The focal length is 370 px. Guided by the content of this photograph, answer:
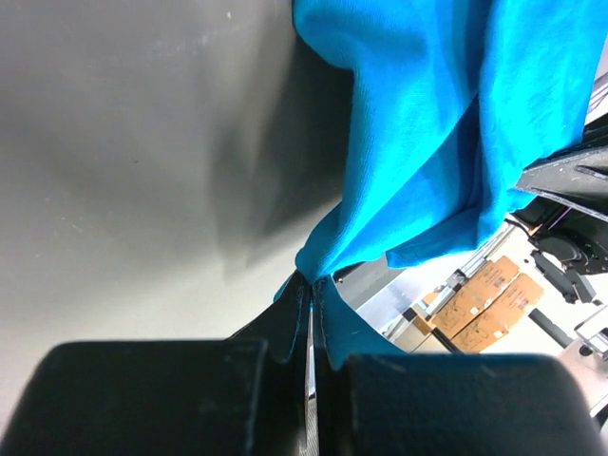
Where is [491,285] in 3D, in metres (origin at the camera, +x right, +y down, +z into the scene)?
(1.128, 0.351, 2.277)

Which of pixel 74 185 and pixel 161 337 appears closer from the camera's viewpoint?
pixel 74 185

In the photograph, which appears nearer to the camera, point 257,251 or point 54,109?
point 54,109

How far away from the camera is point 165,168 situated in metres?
0.10

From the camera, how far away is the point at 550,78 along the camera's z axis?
6.36 inches

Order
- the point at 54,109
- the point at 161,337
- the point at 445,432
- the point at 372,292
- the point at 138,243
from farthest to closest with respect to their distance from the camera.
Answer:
the point at 372,292, the point at 161,337, the point at 138,243, the point at 54,109, the point at 445,432

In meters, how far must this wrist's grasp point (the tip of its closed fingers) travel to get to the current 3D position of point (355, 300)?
0.24

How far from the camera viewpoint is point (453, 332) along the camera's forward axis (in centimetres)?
252.3

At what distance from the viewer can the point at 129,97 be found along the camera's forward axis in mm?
79

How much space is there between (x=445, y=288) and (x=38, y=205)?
8.433 ft

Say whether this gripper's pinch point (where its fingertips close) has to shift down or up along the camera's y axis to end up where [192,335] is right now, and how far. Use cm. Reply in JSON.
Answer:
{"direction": "down", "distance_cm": 3.6}

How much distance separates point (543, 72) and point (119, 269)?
0.600 ft

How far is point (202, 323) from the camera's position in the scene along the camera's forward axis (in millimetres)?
188

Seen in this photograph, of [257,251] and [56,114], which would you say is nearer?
[56,114]

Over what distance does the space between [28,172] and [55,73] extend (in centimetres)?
2.2

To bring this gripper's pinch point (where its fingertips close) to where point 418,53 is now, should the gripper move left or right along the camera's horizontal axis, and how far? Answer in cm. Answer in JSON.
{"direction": "right", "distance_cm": 3.2}

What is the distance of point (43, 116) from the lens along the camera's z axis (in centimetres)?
7.1

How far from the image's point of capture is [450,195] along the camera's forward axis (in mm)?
172

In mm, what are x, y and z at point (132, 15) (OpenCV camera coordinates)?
(-33, -40, 69)

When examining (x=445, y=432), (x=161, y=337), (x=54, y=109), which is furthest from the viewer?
(x=161, y=337)

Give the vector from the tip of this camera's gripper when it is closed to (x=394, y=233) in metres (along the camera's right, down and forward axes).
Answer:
(0.035, -0.017, 0.007)

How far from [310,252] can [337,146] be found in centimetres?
4.7

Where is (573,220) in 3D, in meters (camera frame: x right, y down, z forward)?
(0.277, -0.008, 0.385)

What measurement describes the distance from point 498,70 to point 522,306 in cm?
245.3

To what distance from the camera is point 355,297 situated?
0.37 meters

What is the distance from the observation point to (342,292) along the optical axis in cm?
32.3

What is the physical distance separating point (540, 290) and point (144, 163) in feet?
8.51
